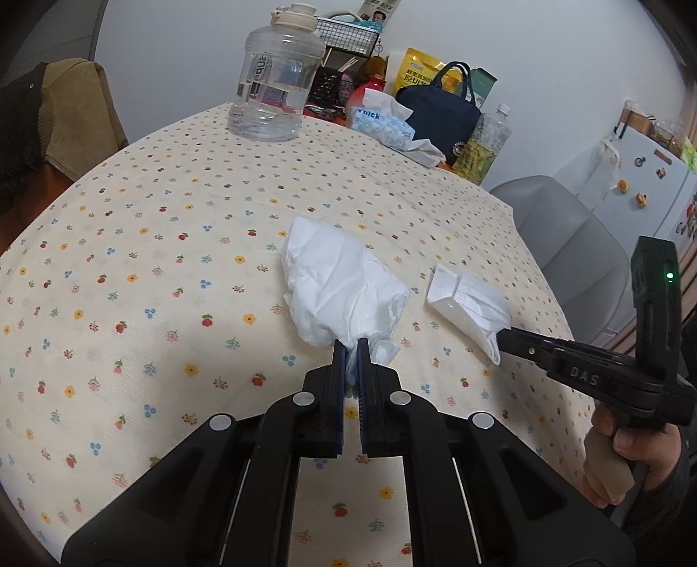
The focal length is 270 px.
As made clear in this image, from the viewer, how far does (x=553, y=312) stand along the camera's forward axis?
303 millimetres

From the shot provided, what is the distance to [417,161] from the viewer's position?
0.510 meters

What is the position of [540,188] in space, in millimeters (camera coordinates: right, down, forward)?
(536, -253, 574)

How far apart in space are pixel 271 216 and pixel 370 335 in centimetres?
15.1

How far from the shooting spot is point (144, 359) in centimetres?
10.8

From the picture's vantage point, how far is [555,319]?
0.290 metres

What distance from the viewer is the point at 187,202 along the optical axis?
0.201 meters

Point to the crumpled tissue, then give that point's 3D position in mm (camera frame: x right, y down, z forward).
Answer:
[340,288], at (-4, 4, 134)

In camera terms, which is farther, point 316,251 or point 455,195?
point 455,195

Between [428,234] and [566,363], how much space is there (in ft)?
0.702

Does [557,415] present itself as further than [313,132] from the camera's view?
No

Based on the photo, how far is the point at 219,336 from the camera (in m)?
0.137

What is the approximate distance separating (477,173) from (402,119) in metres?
0.230

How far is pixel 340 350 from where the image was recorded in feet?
0.366

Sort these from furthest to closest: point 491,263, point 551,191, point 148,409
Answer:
point 551,191 → point 491,263 → point 148,409

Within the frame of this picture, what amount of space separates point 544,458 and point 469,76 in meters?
0.872

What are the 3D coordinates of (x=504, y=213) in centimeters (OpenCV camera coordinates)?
(36.8, -15.4, 54.0)

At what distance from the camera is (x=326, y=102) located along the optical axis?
2.251ft
